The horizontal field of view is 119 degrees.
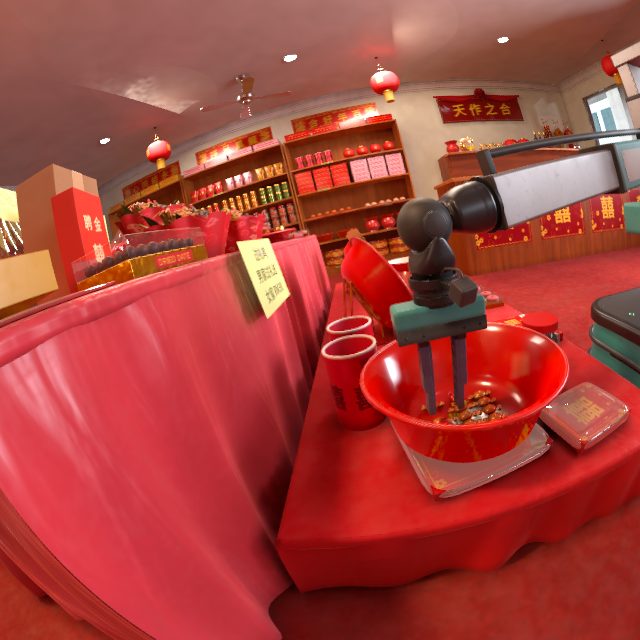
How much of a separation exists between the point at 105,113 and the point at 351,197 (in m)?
3.478

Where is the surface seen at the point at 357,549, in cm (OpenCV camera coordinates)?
(5.5, 33.5, 36.1)

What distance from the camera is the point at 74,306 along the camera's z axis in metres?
0.218

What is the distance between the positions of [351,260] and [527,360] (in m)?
0.627

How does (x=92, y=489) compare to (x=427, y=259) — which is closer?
(x=92, y=489)

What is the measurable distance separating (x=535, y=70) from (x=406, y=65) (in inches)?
86.88

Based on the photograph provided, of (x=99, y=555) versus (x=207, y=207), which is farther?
(x=207, y=207)

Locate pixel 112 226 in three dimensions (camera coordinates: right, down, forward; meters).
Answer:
(-3.584, -1.615, 4.321)

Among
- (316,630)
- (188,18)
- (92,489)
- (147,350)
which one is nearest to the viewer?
(92,489)

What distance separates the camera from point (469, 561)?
0.371 metres

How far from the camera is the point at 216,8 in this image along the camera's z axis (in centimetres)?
143.1

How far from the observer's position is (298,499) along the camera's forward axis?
1.476 ft

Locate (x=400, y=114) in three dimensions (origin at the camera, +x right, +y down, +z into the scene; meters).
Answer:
(1.197, -3.056, 3.773)

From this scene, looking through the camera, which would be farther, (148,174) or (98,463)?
(148,174)

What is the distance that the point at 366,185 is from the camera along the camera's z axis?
13.571 ft

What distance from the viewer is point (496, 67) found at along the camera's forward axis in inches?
113.32

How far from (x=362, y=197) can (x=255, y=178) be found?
5.329 feet

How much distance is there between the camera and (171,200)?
4.421m

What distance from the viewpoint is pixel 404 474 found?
0.451 meters

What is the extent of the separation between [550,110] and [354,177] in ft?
12.787

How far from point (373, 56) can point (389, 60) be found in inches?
10.77

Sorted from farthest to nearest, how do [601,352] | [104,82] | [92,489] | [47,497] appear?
[104,82] → [601,352] → [92,489] → [47,497]

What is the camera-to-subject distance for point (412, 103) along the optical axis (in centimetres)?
369.5
